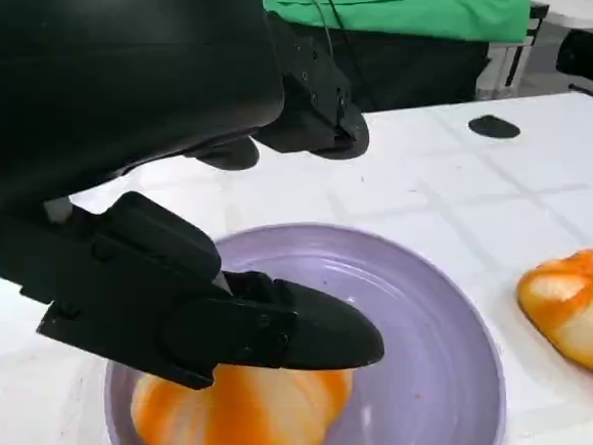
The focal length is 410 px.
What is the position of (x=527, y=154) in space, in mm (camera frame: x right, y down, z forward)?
(253, -74, 442)

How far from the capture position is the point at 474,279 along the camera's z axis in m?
0.29

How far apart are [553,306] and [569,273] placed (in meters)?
0.03

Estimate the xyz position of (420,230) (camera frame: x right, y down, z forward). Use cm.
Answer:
(10.3, 0.7, 33.6)

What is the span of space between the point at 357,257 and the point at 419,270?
0.04 meters

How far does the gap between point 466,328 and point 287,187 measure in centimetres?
21.3

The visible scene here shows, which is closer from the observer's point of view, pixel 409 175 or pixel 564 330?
pixel 564 330

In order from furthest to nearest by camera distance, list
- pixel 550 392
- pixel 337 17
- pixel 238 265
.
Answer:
pixel 337 17 > pixel 238 265 > pixel 550 392

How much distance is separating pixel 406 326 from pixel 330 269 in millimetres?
62

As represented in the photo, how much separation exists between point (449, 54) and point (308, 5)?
0.25 meters

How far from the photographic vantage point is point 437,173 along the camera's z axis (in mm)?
410

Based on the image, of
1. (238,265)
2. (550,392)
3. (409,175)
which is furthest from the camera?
(409,175)

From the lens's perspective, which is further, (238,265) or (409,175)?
(409,175)

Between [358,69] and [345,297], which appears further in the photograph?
[358,69]

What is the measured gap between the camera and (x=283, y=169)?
41.6cm

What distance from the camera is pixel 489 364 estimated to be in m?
0.21

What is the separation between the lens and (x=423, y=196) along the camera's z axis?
1.239ft

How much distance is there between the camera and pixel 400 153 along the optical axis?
0.44 meters

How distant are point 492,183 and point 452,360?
0.754ft

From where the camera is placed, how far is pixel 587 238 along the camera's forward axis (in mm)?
327

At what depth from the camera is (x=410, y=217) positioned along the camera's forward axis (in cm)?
35.1

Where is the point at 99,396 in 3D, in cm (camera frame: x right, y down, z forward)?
(-10.9, 9.7, 21.8)

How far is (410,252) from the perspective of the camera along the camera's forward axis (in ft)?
0.87
